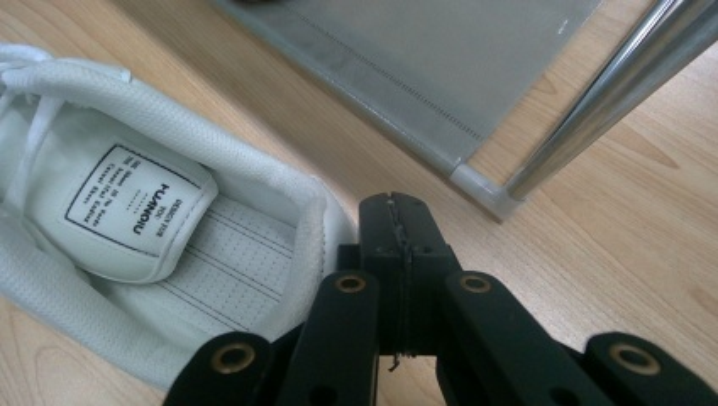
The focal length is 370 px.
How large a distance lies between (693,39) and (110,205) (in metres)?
0.20

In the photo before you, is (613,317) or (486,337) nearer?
(486,337)

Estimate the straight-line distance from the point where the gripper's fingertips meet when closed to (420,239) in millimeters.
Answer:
26

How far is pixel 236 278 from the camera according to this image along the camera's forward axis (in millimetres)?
185

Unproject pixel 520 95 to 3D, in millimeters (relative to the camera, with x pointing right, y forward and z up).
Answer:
(92, 208, 61)

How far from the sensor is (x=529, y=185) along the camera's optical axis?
156mm

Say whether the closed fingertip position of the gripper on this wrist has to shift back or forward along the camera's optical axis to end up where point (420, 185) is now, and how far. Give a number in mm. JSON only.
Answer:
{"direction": "forward", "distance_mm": 85}

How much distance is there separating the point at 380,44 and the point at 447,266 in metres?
0.18

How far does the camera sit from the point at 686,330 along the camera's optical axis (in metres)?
0.17

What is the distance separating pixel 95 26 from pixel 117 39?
22 mm

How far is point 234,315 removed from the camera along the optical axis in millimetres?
180

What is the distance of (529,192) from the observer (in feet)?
0.53

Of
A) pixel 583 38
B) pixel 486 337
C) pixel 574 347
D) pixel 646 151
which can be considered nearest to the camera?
pixel 486 337

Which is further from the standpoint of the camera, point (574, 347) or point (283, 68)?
point (283, 68)

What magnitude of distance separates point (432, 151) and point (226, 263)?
0.12m

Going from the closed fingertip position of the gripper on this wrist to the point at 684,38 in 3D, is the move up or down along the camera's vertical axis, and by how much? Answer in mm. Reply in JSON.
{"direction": "up", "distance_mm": 39}

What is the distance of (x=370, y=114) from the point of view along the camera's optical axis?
0.21 metres

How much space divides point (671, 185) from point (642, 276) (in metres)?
0.05

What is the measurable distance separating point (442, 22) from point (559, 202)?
0.420 feet

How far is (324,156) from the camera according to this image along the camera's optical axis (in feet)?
0.68

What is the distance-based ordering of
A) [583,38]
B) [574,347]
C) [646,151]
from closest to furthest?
1. [574,347]
2. [646,151]
3. [583,38]

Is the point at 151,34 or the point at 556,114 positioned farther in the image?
the point at 151,34

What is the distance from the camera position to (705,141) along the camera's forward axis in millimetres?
196

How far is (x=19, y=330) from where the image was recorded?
0.609 feet

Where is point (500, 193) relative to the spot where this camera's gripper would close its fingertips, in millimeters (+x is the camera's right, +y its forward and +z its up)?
(60, 67, 11)

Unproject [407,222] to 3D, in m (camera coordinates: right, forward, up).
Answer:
(0.013, 0.097, -0.005)

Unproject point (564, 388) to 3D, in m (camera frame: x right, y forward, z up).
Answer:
(0.027, 0.047, -0.024)
